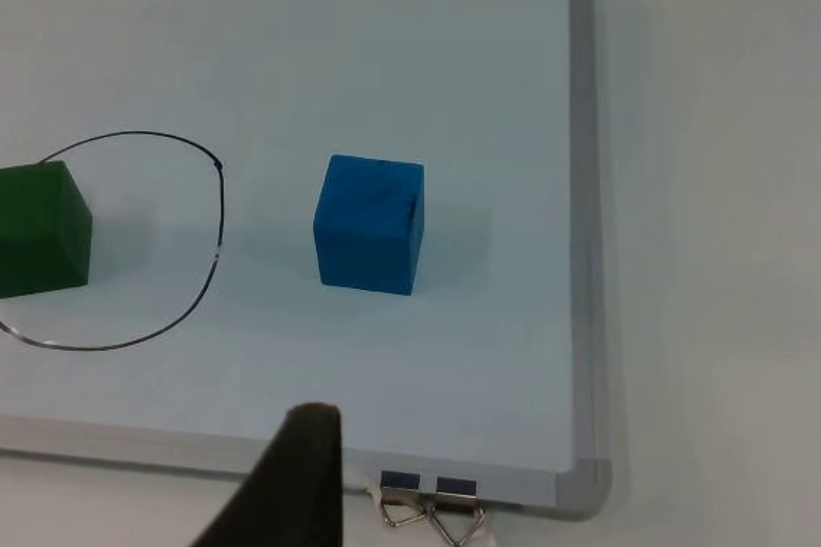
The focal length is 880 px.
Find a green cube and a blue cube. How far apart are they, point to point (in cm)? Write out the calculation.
Green cube: pixel (23, 231), depth ~ 43.9 cm
Blue cube: pixel (370, 222), depth ~ 42.8 cm
Gap in the image plane ~ 17.2 cm
Depth gap = 43.9 - 42.8 = 1.1 cm
Total distance = sqrt(gap in the image plane**2 + depth gap**2) = sqrt(17.2**2 + 1.1**2) = 17.2 cm
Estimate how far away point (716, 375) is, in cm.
43.3
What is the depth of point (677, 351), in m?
0.44
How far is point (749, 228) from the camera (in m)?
0.49
